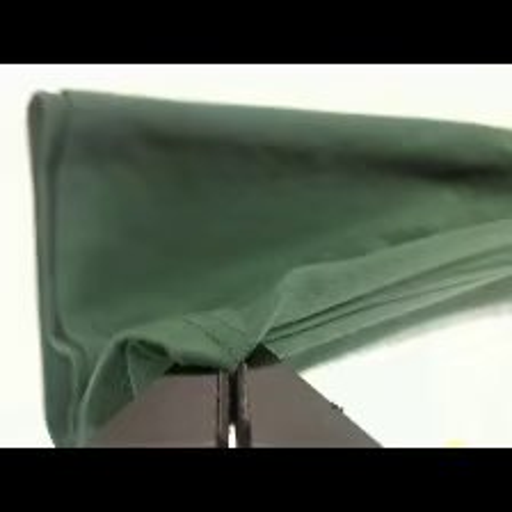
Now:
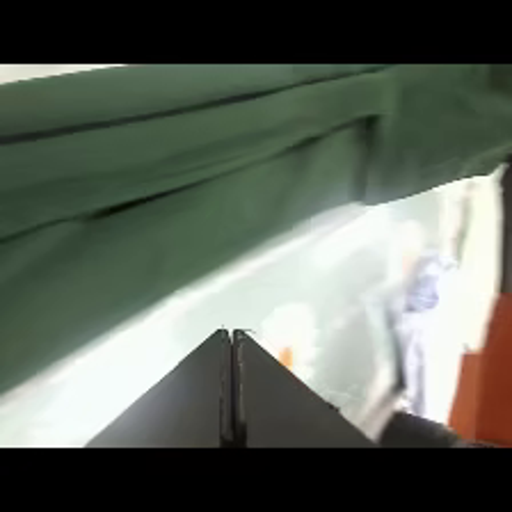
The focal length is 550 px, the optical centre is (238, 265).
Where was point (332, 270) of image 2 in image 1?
[510, 375]
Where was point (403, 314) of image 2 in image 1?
out of view
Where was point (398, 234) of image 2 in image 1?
out of view
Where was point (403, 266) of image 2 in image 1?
out of view
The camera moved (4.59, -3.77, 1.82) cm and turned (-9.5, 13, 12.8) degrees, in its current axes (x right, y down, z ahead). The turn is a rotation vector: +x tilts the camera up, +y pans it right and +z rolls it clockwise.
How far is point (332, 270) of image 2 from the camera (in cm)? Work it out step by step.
Match in image 1: (510, 375)
Lens distortion: small
Corrected for the turn = (510, 375) rotated by (9.5, -13, -12.8) degrees = (373, 234)
Disparity in x = 373 - 332 = 41 px
Pixels from centre = 373 - 238 = 135 px
Depth = (focal length · move right - pixels from centre · move ahead) / disparity = (550 · 4.59 - 135 · 1.82) / 41 = (2524.5 - 245.7) / 41 = 2278.8 / 41 = 55.6 cm
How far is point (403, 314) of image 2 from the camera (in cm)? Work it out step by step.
Match in image 1: out of view, so can't triangulate
Estimated depth ≈ 74.1 cm
